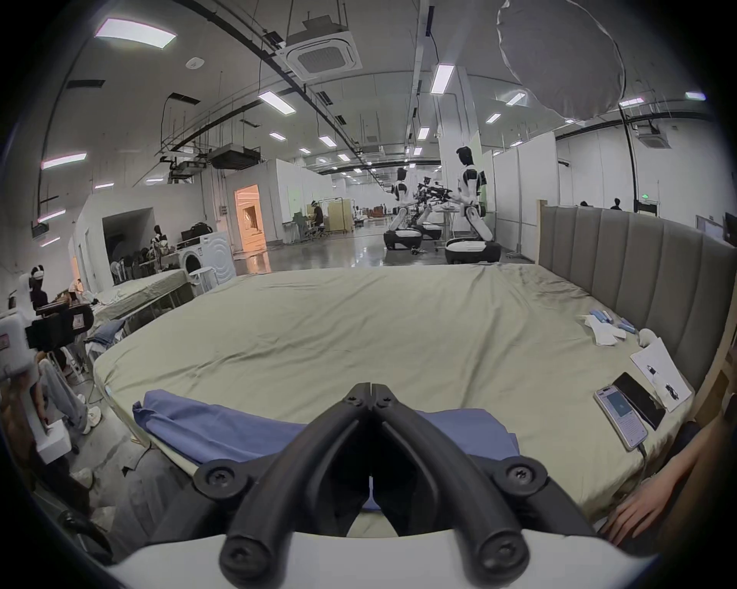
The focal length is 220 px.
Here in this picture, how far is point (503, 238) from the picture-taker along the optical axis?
11.439 feet

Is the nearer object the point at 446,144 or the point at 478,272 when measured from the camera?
the point at 478,272

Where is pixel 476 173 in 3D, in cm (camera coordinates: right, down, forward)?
(123.9, -138.6, 206.2)

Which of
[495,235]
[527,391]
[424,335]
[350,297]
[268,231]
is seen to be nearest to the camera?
[527,391]

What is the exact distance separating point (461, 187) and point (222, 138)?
850.8 cm

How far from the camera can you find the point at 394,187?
369.8 cm

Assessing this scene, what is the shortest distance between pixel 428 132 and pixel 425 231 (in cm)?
438.6

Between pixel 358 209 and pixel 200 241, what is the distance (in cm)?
656.1

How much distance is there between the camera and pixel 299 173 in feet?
25.02

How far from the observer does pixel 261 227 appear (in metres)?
7.34

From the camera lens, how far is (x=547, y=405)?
257mm

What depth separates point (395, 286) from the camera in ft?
2.84

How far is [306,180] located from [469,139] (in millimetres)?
6097

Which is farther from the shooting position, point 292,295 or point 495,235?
point 495,235

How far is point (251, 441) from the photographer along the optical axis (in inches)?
9.91

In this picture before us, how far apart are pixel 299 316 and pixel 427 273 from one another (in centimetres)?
62.8

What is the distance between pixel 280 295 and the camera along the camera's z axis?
899 millimetres

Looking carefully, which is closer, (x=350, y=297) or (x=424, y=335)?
(x=424, y=335)

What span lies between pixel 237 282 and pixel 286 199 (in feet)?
23.23

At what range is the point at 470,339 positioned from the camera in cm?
47.6

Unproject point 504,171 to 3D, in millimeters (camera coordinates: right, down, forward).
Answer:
(2418, -2176, 2981)

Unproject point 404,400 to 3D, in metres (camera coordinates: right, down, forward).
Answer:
(0.060, 0.177, 0.336)

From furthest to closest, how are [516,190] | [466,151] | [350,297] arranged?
[516,190]
[466,151]
[350,297]
